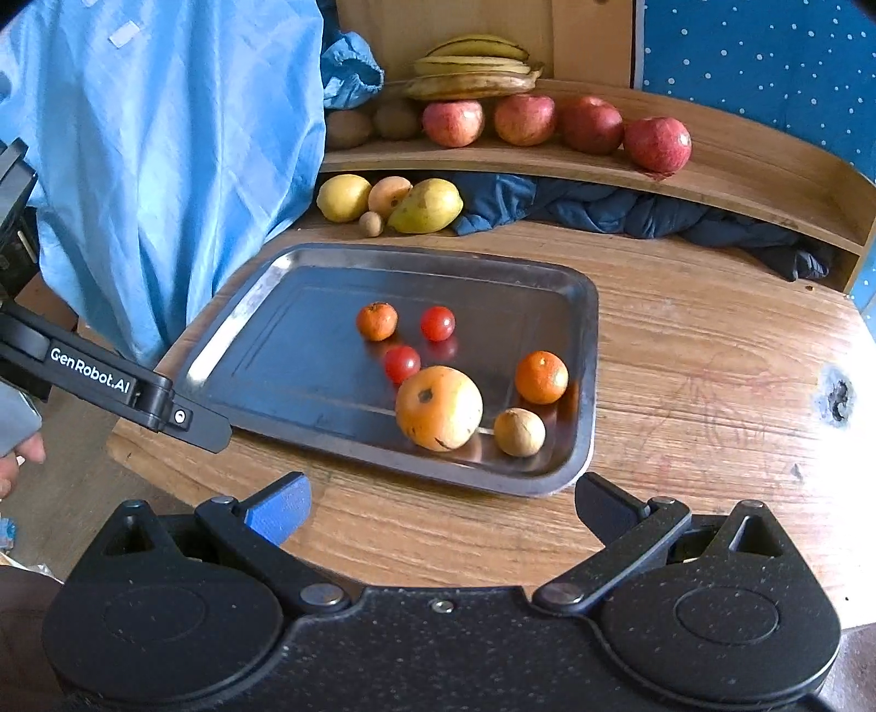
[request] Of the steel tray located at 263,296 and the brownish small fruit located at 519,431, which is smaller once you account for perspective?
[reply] the brownish small fruit
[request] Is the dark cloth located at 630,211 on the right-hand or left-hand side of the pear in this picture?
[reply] right
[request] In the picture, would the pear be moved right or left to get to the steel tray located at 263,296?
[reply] left
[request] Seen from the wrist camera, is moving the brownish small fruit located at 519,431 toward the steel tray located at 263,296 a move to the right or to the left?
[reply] left
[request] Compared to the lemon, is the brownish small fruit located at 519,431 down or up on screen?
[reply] down
